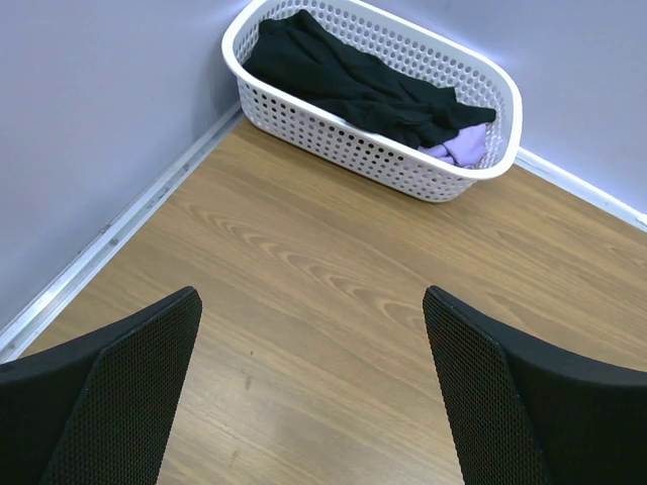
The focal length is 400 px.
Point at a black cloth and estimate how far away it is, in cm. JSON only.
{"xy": [297, 58], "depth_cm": 43.7}
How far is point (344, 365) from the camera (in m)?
0.37
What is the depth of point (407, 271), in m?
0.44
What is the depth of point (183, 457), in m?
0.31
